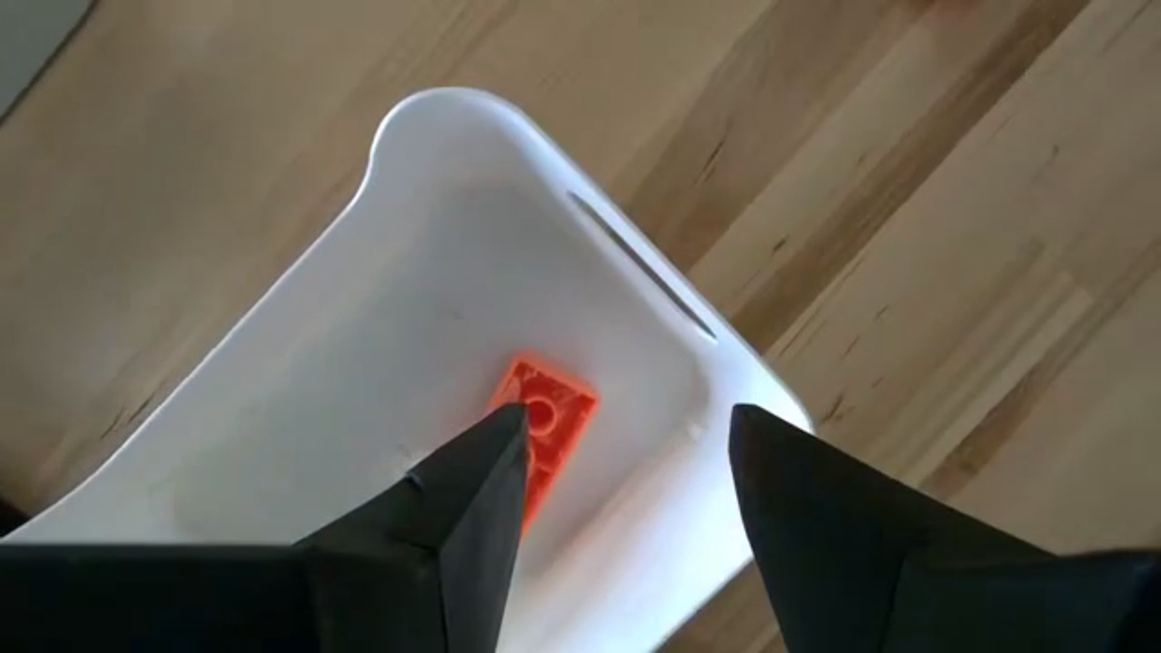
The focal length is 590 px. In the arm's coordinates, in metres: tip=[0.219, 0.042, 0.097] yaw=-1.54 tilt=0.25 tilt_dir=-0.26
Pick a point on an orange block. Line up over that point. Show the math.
Orange block: pixel (557, 398)
Where the gripper would land: (591, 349)
Gap right in the image ≈ -0.012 m
Gap up in the image ≈ -0.016 m
Image right, in the arm's axes = (cos(yaw), sin(yaw)) = (cos(-1.54), sin(-1.54)) = (0.031, -1.000)
Image up, in the arm's axes = (-sin(yaw), cos(yaw)) = (1.000, 0.031)
Move = gap right × image right + gap up × image up = -0.012 × (0.031, -1.000) + (-0.016) × (1.000, 0.031) = (-0.016, 0.012) m
Target = tip + move = (0.219, 0.042) + (-0.016, 0.012) = (0.203, 0.054) m
Length of the move = √((-0.016)² + 0.012²) = 0.02000 m
Lined up before the move (within 0.02 m)? 0.02000 ≥ 0.02, so no
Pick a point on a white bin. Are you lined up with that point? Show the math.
White bin: pixel (481, 262)
Where the gripper would land: (591, 349)
Gap right in the image ≈ -0.040 m
Gap up in the image ≈ 0.033 m
Image right, in the arm's axes = (cos(yaw), sin(yaw)) = (cos(-1.54), sin(-1.54)) = (0.031, -1.000)
Image up, in the arm's axes = (-sin(yaw), cos(yaw)) = (1.000, 0.031)
Move = gap right × image right + gap up × image up = -0.040 × (0.031, -1.000) + 0.033 × (1.000, 0.031) = (0.032, 0.041) m
Target = tip + move = (0.219, 0.042) + (0.032, 0.041) = (0.251, 0.083) m
Length of the move = √(0.032² + 0.041²) = 0.052 m
Lined up (within 0.02 m)? 0.052 ≥ 0.02, so no
